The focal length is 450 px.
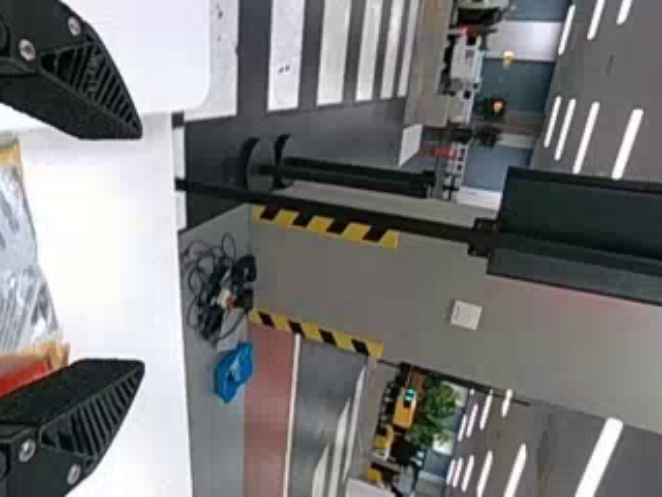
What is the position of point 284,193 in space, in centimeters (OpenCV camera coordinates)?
(-27.1, -31.6, 257.3)

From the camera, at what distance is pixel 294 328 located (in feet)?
8.247

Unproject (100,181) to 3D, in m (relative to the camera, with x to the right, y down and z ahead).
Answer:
(-0.230, -0.067, 0.431)

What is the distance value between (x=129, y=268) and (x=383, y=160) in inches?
204.48

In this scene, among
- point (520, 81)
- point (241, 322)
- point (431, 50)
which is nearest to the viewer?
point (241, 322)

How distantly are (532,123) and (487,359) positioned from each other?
1299.0 cm

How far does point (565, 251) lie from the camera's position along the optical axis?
4.056ft

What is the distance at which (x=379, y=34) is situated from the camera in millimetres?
4134

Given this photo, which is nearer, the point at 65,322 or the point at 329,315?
the point at 65,322

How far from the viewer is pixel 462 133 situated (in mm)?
13539

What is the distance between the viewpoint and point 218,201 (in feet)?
6.784

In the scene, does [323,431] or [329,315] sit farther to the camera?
[323,431]

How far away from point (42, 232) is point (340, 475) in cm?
783.0

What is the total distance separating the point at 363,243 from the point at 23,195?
76.82 inches

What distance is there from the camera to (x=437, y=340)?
7.419ft

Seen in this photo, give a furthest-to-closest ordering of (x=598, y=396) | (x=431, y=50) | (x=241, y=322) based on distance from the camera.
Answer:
(x=431, y=50) → (x=241, y=322) → (x=598, y=396)

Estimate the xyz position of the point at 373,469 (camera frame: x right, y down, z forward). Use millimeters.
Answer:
(899, 4764, 9774)

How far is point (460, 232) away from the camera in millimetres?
1309

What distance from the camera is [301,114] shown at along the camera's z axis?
280.5 centimetres

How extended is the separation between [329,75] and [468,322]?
194.2cm

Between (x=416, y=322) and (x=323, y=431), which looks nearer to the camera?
(x=416, y=322)

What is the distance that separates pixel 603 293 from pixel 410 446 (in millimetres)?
11051

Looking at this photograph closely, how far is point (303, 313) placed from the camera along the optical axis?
245.3cm
